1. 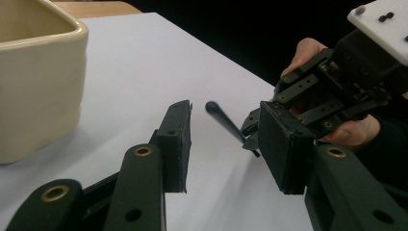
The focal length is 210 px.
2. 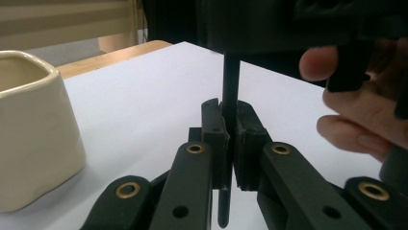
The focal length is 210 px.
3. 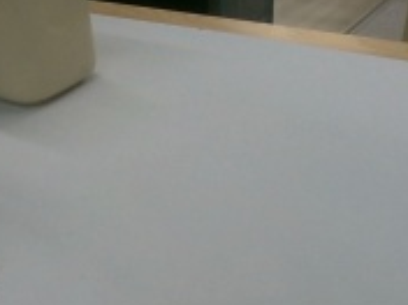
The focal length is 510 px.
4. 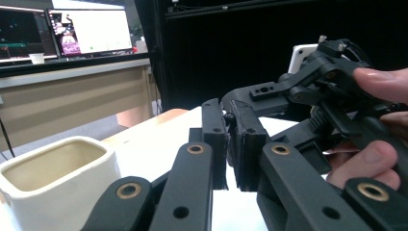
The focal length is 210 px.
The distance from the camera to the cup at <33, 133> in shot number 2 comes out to 15.5 centimeters.
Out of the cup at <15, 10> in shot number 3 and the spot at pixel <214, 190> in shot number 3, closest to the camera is the spot at pixel <214, 190> in shot number 3.
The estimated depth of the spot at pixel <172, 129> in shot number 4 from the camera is 50.0 centimeters.
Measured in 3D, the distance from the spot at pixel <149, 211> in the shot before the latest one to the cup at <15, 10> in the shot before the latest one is 16.6 centimeters.
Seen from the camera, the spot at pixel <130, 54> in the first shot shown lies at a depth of 36.3 centimeters.
